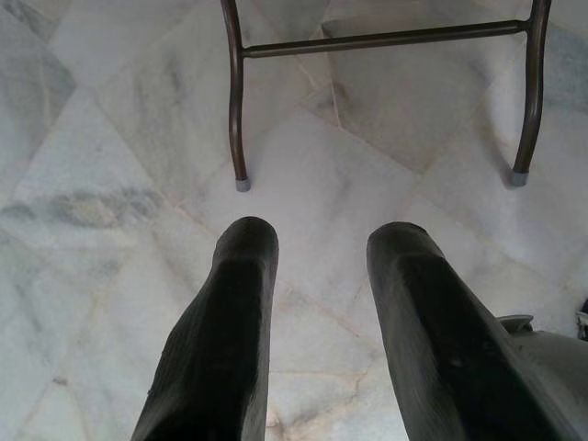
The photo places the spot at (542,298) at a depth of 58 centimeters.
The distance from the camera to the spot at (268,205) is 67 centimeters.
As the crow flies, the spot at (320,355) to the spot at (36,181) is 67 centimeters.
